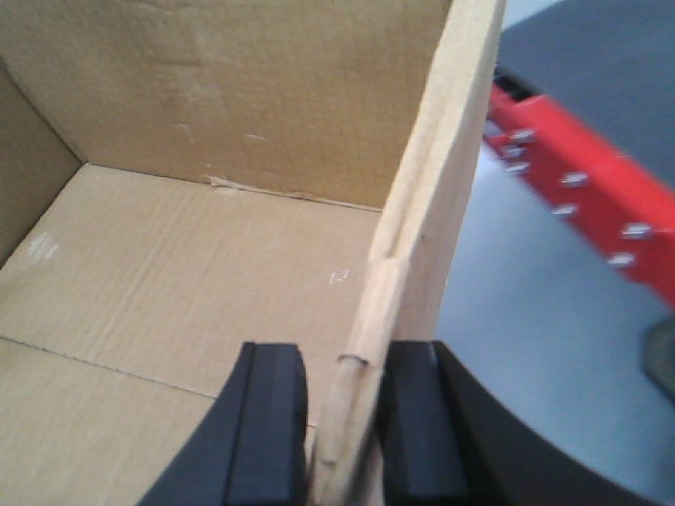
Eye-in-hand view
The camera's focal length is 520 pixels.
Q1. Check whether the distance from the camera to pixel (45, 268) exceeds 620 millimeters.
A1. nope

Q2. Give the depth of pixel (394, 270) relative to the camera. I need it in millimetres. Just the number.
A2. 105

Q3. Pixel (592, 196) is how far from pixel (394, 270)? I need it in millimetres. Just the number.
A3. 466

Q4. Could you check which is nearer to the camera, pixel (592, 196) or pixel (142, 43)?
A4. pixel (142, 43)

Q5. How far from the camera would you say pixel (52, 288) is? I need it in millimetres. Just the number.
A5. 358

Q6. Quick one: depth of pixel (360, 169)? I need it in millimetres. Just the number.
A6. 317

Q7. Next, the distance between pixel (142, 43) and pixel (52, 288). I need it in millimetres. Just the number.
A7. 182

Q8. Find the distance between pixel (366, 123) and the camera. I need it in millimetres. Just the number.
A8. 286

